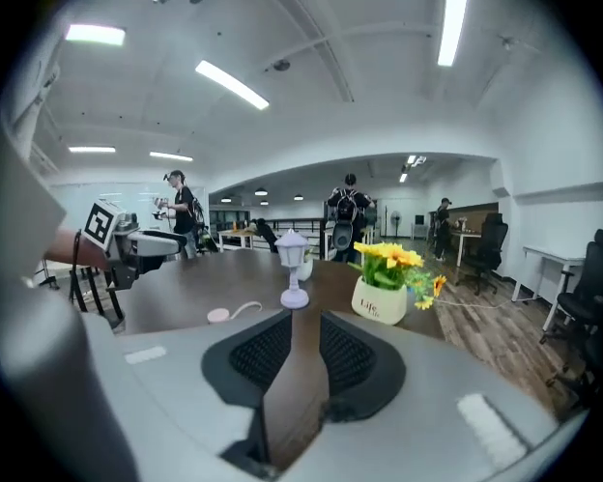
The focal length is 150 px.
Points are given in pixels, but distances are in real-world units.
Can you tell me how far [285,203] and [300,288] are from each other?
4925 millimetres

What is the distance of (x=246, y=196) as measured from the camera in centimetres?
525.0

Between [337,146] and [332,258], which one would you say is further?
[332,258]

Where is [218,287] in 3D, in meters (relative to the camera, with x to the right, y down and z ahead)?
(-0.289, 0.162, 0.459)

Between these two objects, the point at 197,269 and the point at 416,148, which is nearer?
the point at 197,269

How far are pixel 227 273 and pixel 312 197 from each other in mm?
4556

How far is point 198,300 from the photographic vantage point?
0.36 meters

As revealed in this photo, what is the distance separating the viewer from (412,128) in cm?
168.1

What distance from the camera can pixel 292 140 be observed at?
2849 mm

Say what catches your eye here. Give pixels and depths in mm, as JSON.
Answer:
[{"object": "sunflower pot", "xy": [380, 302], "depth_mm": 265}]

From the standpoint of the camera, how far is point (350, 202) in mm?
2044

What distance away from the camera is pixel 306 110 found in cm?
250.0

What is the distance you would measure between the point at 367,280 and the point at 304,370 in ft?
0.71

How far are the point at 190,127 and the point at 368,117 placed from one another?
170.20 inches

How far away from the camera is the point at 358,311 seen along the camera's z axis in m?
0.30

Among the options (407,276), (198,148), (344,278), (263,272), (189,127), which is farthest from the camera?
(198,148)

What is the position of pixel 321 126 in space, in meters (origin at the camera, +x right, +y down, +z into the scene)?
(0.390, -2.329, 2.471)

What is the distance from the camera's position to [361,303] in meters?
0.30
